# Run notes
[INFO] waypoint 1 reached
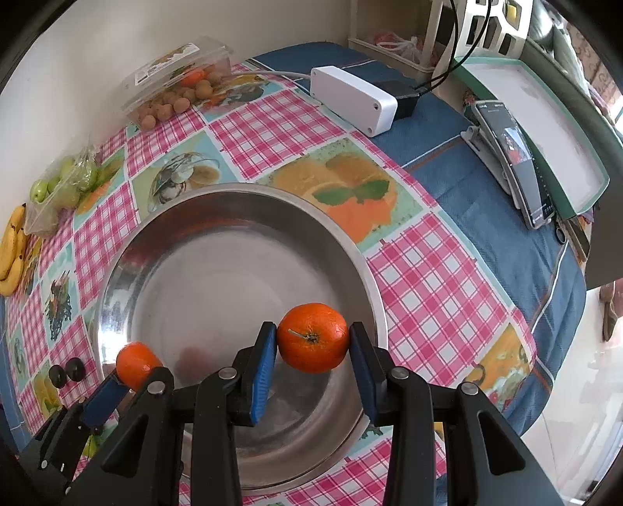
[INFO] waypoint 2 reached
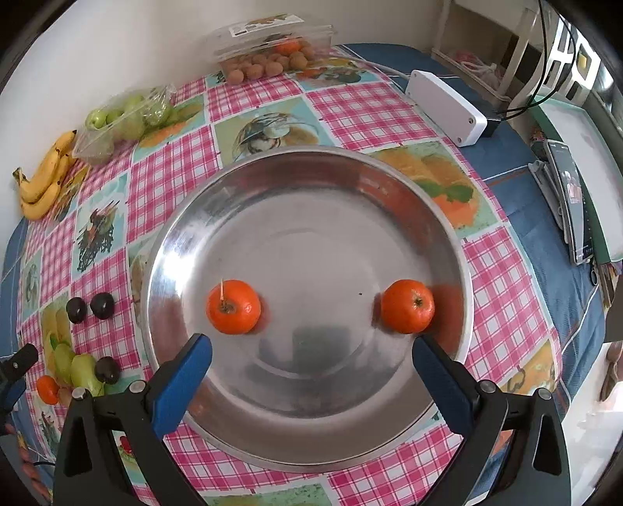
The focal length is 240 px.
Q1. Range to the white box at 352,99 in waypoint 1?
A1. 20.6 cm.

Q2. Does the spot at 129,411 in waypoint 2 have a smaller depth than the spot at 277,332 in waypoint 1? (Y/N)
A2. Y.

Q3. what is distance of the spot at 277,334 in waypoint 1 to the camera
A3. 11.4 cm.

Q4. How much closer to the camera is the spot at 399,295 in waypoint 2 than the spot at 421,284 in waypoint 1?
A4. 3.1 cm.

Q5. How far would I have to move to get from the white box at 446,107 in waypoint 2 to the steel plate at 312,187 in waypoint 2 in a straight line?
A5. 19.6 cm.

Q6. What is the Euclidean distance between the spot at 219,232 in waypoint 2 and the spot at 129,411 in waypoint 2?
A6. 15.6 cm.

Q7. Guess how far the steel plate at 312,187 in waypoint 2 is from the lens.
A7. 19.0 cm.

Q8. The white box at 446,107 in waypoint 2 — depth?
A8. 19.6 cm.

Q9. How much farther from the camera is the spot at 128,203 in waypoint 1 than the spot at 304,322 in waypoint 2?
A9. 4.8 cm.

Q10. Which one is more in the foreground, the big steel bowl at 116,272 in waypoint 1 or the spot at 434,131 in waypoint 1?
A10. The big steel bowl at 116,272 in waypoint 1.

